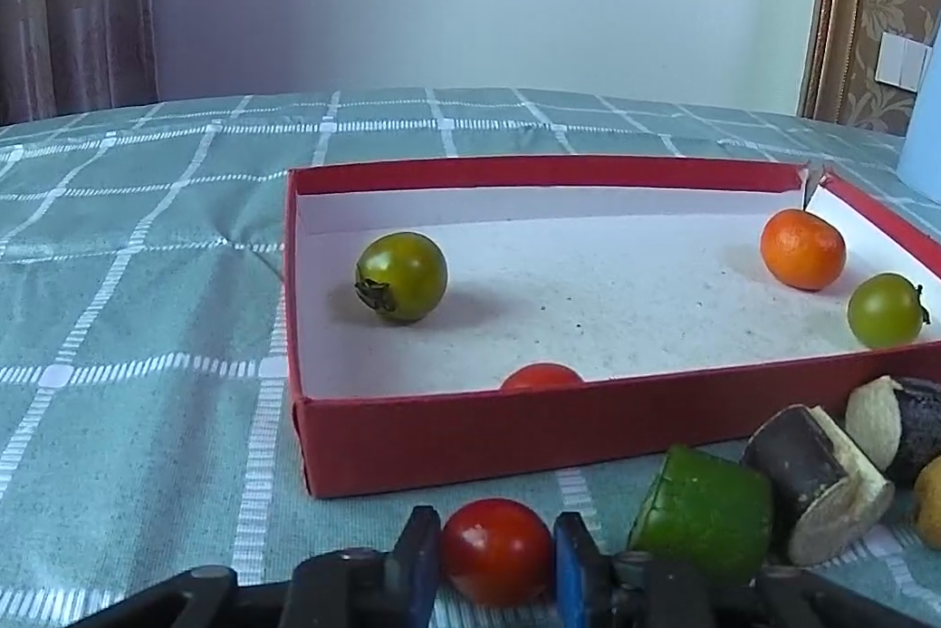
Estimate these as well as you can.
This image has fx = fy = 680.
**Check which of the red shallow box and the small red tomato at x=497, y=551 is farther from the camera. Use a full sentence.**
Of the two, the red shallow box and the small red tomato at x=497, y=551, the farther is the red shallow box.

**Tell me if the green tomato at x=401, y=277 would slide into a 51 mm opening without touching the sides. Answer yes or no.**
yes

**Guess how far the green tomato at x=401, y=277 is from the lens. Use a full sentence.**
In camera coordinates, the green tomato at x=401, y=277 has a depth of 239 mm.

**What distance separates the red shallow box at x=622, y=269 from the green tomato at x=401, y=277? Use a full sentence.**
The estimated distance from the green tomato at x=401, y=277 to the red shallow box at x=622, y=269 is 115 mm.

